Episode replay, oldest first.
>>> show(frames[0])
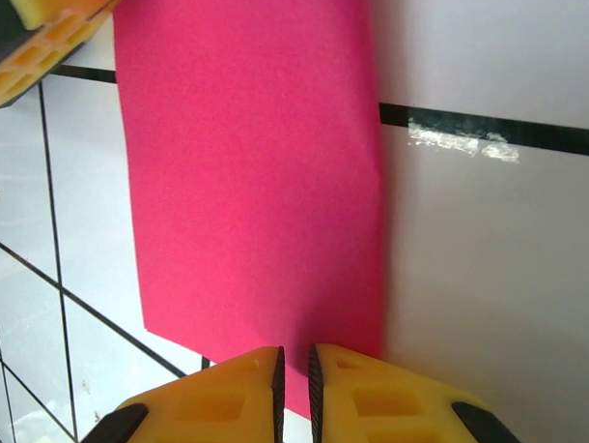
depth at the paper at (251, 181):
4 inches
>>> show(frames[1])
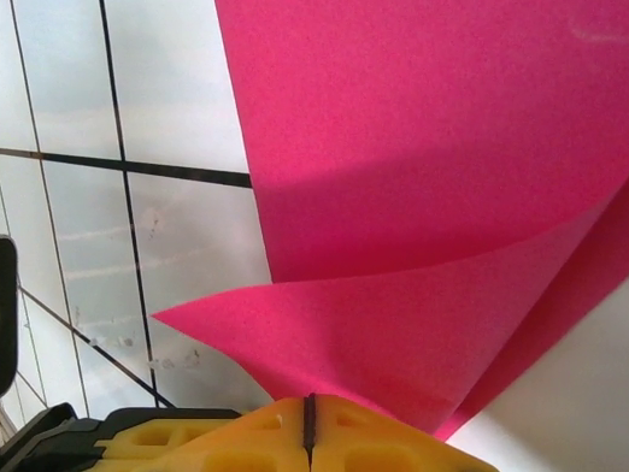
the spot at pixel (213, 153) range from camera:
5 inches
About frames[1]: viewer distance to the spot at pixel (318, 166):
4 inches
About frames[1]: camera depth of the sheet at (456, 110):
3 inches
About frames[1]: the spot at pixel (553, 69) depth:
3 inches
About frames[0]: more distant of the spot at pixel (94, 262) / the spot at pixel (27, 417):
the spot at pixel (27, 417)
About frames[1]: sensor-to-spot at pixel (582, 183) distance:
3 inches
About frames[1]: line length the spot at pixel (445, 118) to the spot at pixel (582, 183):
1 inch
